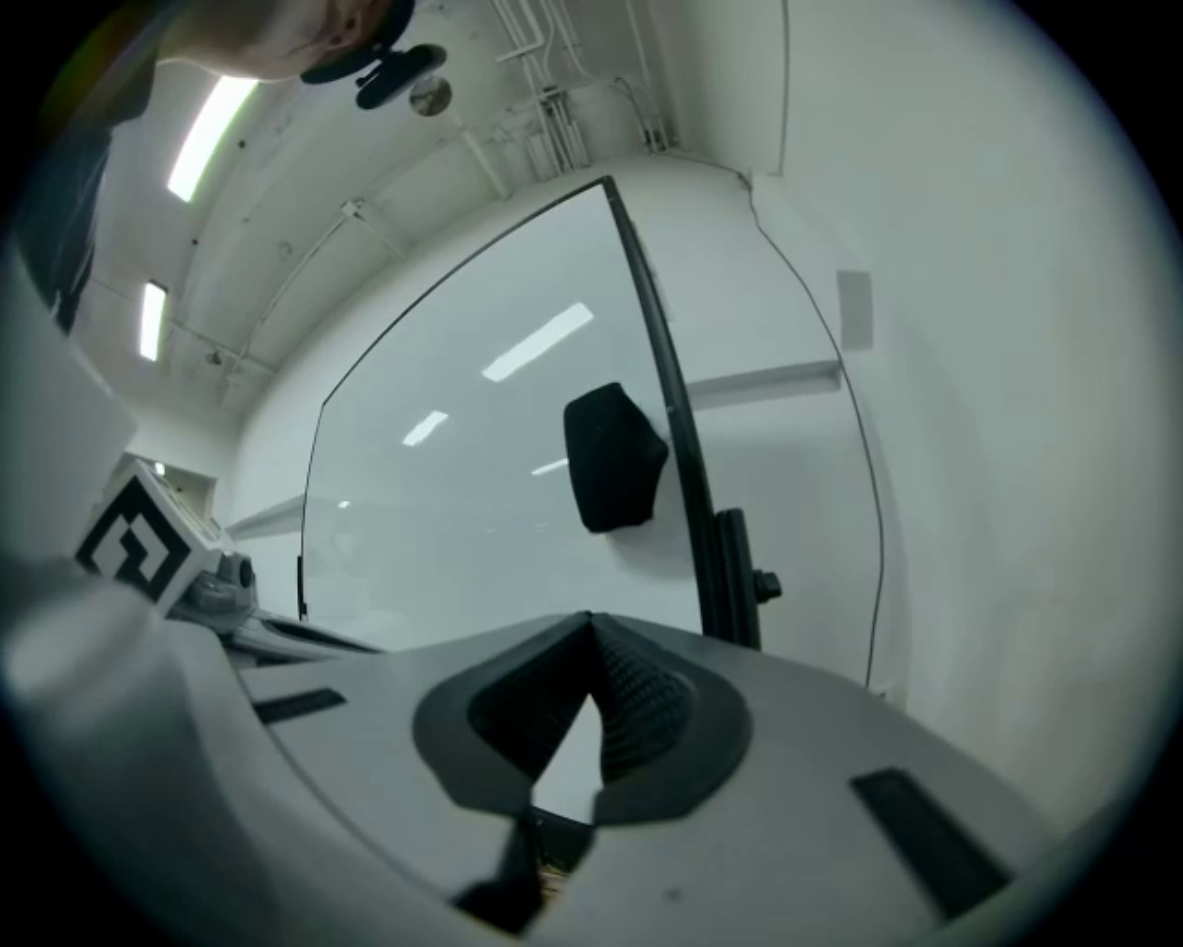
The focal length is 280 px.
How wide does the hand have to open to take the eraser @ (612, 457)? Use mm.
74
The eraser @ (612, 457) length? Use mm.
108
